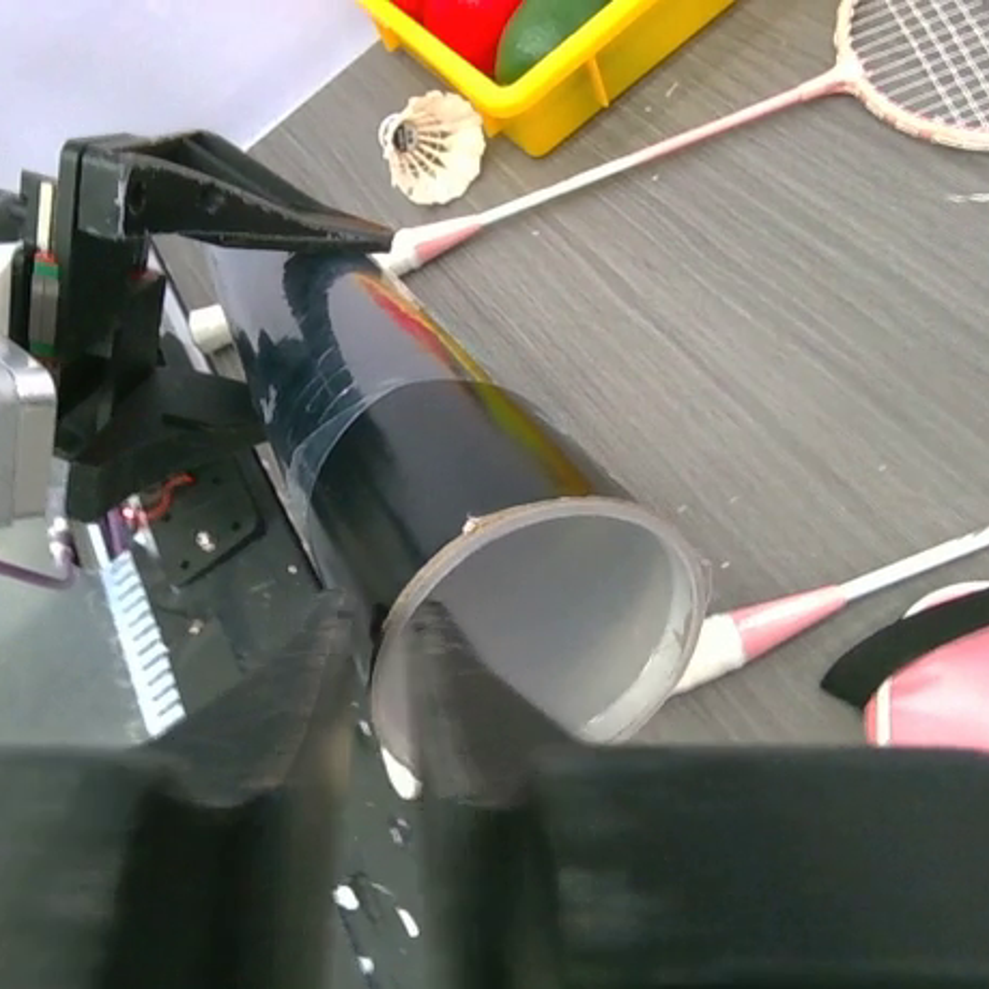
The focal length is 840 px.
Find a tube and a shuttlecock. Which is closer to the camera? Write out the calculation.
Tube: at (435, 489), depth ≈ 15.1 cm
Shuttlecock: at (435, 138), depth ≈ 53.9 cm
Compare the depths: 15.1 < 53.9
Answer: tube
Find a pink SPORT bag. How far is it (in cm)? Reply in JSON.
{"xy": [975, 671], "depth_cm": 29.7}
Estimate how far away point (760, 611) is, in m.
0.345
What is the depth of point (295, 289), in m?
0.264
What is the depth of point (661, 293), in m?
0.448
